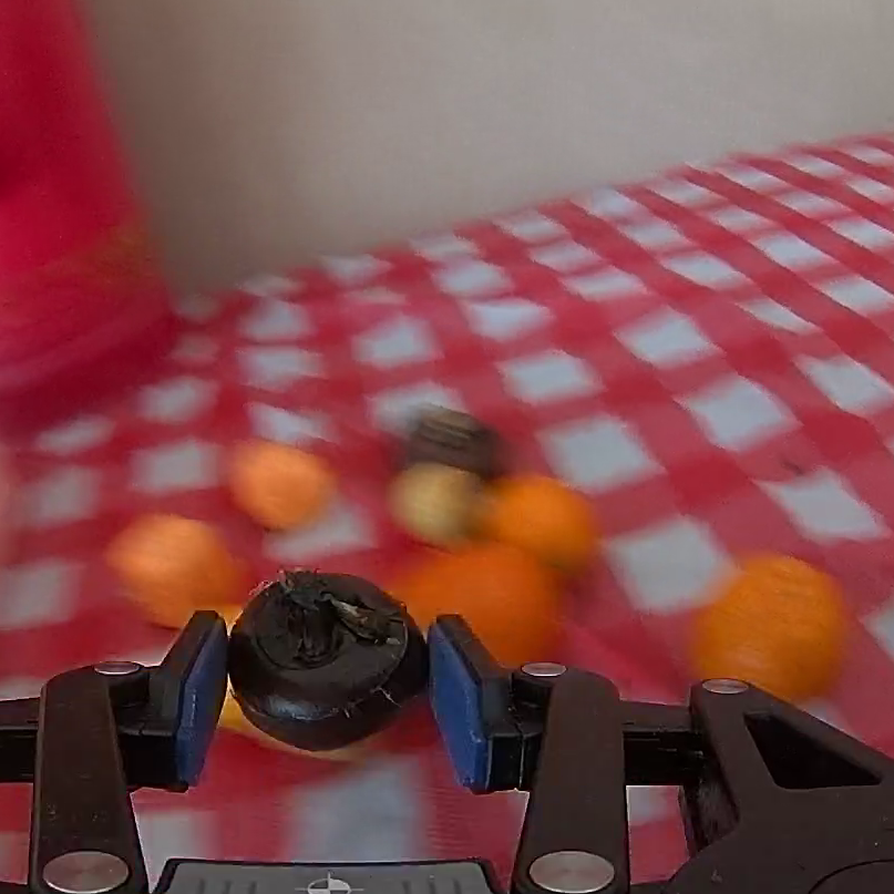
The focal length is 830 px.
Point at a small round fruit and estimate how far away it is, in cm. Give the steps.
Location: (542, 516)
Edges: (489, 493), (598, 545)
Size in the image = sqrt((598 - 489)^2 + (545 - 493)^2) = 121 px
True size ≈ 3.5 cm
Depth = focal length * true size / size in the image = 830 * 3.5 / 121 = 24.0 cm
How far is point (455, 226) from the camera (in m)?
0.544
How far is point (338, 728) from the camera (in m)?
0.136
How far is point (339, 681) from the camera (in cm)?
13.6
